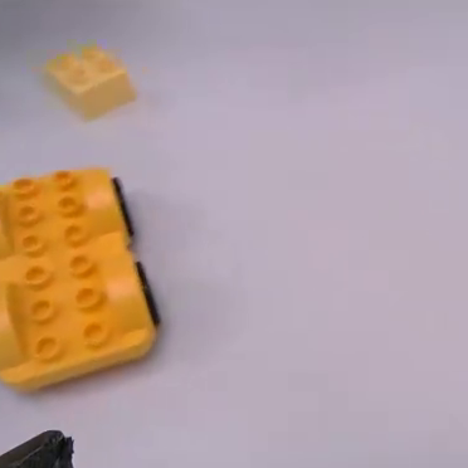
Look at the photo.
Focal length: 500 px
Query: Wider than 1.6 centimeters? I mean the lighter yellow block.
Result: yes
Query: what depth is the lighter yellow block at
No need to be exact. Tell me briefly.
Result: 26 centimeters from the camera.
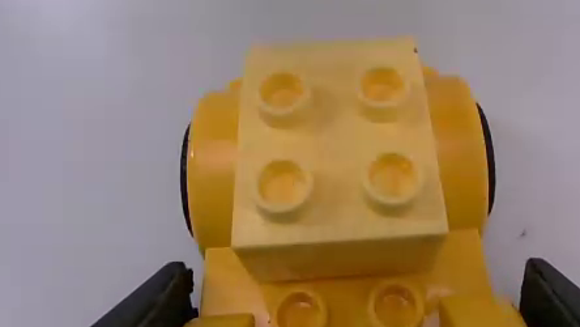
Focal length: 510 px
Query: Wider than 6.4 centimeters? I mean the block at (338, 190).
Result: no
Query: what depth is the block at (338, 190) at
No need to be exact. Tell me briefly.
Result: 8 centimeters from the camera.
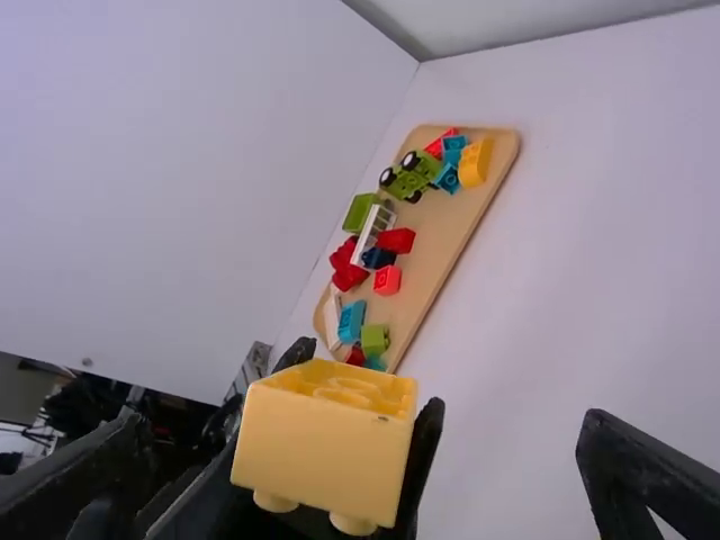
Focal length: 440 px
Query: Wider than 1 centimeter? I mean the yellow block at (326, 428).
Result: yes
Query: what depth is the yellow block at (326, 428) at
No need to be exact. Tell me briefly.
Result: 8 centimeters from the camera.
